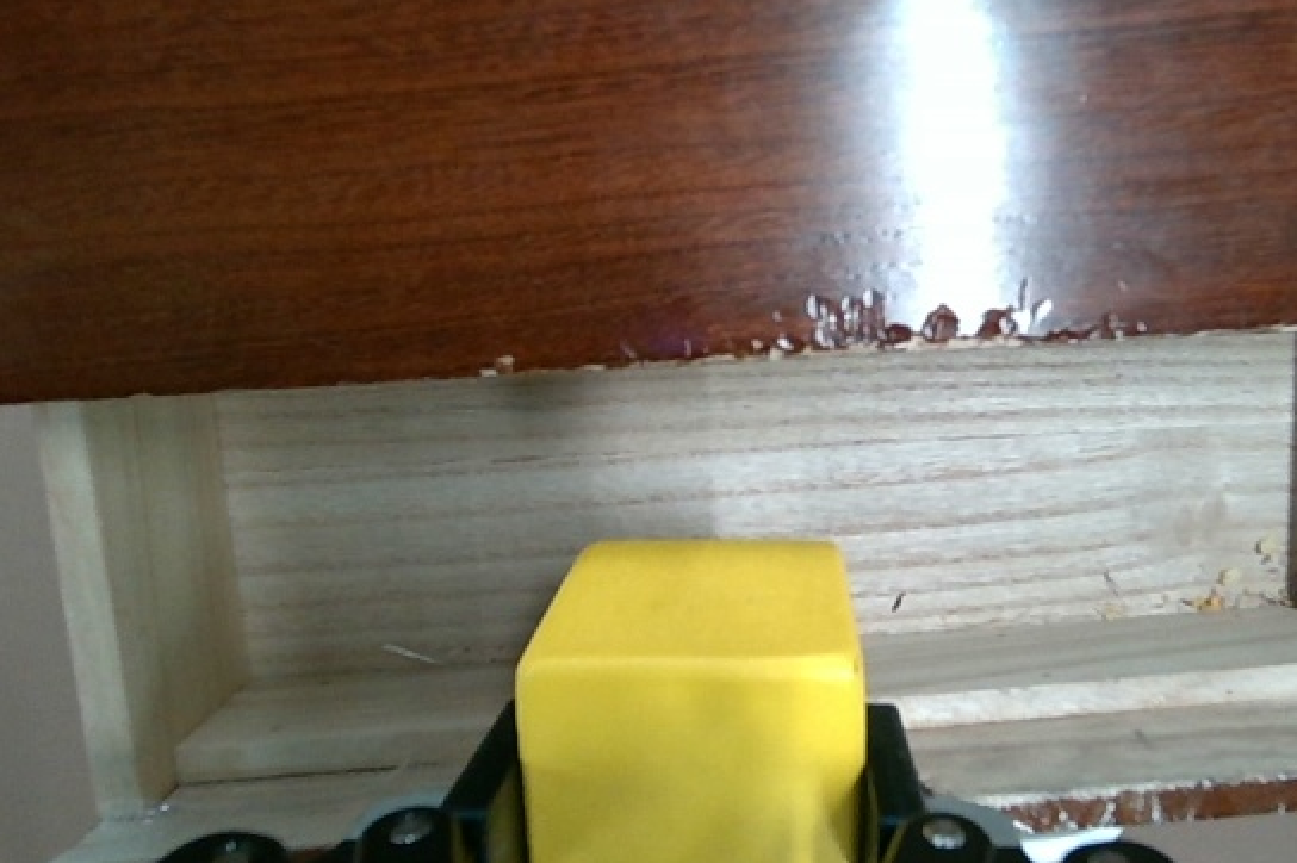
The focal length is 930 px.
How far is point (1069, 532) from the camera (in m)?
0.259
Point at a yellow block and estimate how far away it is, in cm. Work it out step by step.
Location: (692, 671)
Edge pixels: (520, 747), (864, 747)
Size in pixels = 864 - 520 = 344 px
Actual size ≈ 4.9 cm
Distance from the camera = focal length · actual size / size in pixels = 930 · 4.9 / 344 = 13.2 cm
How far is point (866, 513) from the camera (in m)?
0.254
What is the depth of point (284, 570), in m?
0.246
